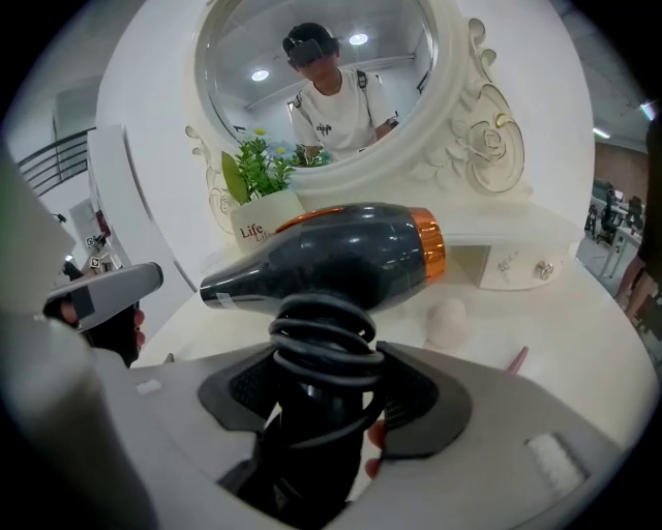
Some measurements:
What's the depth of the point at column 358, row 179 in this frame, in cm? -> 22.4 cm
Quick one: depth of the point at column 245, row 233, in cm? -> 21.3 cm
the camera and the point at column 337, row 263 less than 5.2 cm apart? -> no
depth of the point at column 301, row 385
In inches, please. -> 3.2 in
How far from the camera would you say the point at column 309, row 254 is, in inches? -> 3.8 in
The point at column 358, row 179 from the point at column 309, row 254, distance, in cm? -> 18.9 cm
